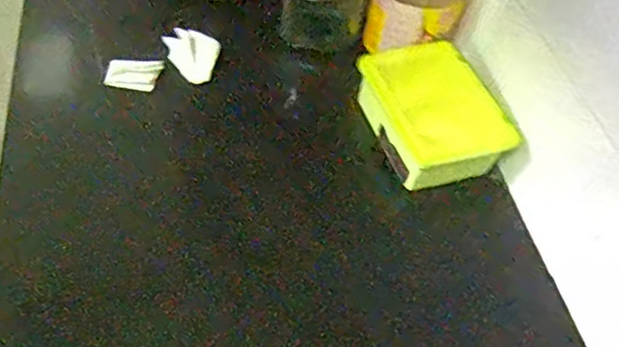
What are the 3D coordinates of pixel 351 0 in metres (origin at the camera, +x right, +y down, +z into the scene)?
(0.051, -0.230, 0.750)

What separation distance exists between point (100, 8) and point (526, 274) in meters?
0.628

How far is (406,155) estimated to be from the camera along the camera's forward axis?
0.668m

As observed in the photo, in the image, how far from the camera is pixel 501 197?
2.222 feet

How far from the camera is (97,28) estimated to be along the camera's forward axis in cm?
76.1

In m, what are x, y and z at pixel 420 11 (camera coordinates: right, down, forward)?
(0.128, -0.197, 0.698)

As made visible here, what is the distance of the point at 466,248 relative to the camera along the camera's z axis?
623mm

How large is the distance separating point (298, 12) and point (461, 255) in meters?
0.365

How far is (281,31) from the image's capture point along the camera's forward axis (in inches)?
29.43

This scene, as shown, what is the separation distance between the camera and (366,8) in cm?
75.5

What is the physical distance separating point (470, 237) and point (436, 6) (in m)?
0.277

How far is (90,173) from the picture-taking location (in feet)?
2.040

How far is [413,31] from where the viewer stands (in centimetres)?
70.8

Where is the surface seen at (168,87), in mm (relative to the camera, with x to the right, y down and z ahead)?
(-195, -120, 738)

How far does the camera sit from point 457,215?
65.0 cm

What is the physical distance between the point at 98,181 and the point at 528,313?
47.9 centimetres
